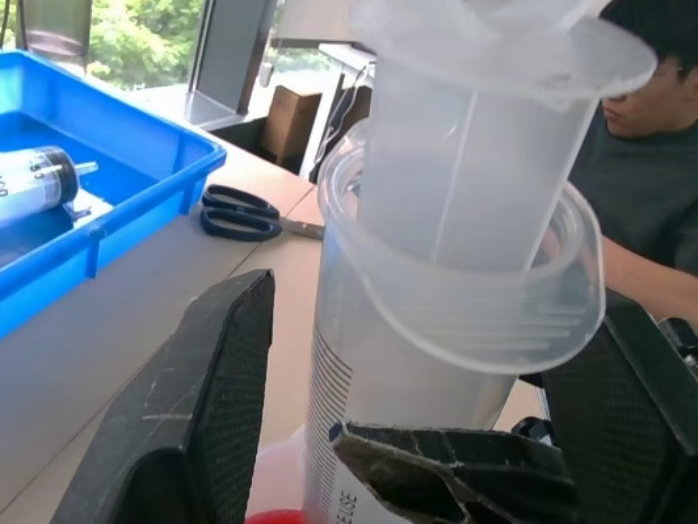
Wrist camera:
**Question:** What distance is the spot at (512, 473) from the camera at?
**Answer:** 3.1 inches

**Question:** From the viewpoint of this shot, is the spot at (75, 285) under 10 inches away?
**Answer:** Nope

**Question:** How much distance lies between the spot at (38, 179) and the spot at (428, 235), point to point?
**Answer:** 15.5 inches

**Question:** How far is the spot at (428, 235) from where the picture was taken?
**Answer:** 2.8 inches

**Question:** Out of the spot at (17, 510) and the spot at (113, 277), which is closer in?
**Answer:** The spot at (17, 510)

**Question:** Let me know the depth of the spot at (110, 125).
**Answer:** 20.1 inches

